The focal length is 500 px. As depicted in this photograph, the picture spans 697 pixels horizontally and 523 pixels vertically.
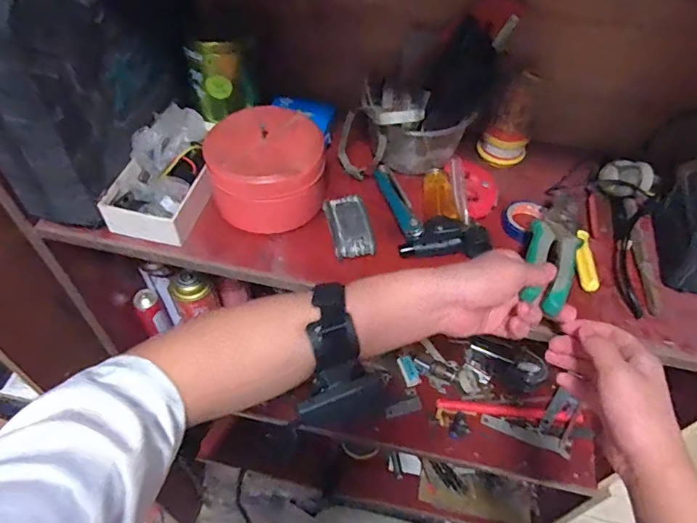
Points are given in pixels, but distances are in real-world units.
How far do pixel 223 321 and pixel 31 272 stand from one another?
0.337 meters

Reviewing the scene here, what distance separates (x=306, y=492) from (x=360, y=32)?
1.093m

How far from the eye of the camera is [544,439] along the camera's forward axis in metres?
0.781

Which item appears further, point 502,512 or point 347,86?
point 502,512

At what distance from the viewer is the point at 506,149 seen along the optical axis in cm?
61.8

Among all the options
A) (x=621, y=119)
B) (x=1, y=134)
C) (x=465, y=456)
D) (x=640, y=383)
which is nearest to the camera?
(x=640, y=383)

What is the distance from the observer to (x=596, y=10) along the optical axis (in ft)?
1.860

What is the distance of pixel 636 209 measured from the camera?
22.22 inches

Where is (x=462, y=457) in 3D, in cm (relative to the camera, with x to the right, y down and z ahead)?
(17.6, 30.3, 76.8)

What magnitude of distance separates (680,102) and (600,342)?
14.00 inches

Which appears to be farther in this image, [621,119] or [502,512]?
[502,512]

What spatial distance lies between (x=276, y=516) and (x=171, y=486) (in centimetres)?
28.8

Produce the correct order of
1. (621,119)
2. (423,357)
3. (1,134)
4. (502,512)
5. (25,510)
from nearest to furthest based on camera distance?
(25,510) < (1,134) < (621,119) < (423,357) < (502,512)

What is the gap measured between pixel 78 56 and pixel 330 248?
29.3 cm

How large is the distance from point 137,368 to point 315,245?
0.254 metres

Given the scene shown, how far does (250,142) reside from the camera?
0.522 metres

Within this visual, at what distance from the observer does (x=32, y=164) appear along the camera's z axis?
1.480 feet

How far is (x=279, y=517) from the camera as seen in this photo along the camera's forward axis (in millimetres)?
1260

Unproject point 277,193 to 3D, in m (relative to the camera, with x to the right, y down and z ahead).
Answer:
(-0.072, -0.069, 0.505)

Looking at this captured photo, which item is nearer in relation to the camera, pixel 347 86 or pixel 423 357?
pixel 347 86

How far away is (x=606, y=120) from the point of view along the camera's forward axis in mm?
622

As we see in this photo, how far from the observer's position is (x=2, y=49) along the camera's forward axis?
0.370m

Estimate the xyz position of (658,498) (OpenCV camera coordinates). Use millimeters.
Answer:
(204, 156, 327)
